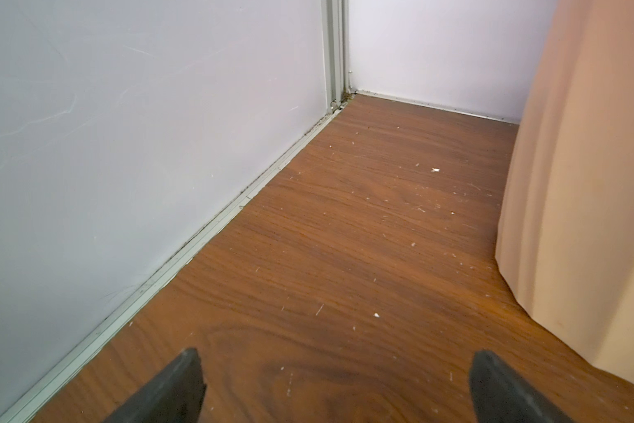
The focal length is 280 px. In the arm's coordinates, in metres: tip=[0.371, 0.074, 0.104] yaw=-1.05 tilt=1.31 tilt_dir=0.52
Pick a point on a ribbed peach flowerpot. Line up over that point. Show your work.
Ribbed peach flowerpot: at (622, 143)
Going straight down, the gripper lands: below the image
Error right in the image: about 0.121 m
Error up in the image: about 0.063 m
Image right, in the arm's axes = (cos(yaw), sin(yaw)) = (cos(-1.05), sin(-1.05)) = (0.498, -0.867)
Image up, in the arm's axes = (-sin(yaw), cos(yaw)) = (0.867, 0.498)
Move = error right * image right + error up * image up = 0.121 * (0.498, -0.867) + 0.063 * (0.867, 0.498) = (0.115, -0.074) m
New position = tip + move = (0.371, 0.074) + (0.115, -0.074) = (0.486, 0.000) m
Length of the move = sqrt(0.115^2 + (-0.074)^2) = 0.137 m
Lined up before moving (within 0.02 m)? 0.137 >= 0.02, so no
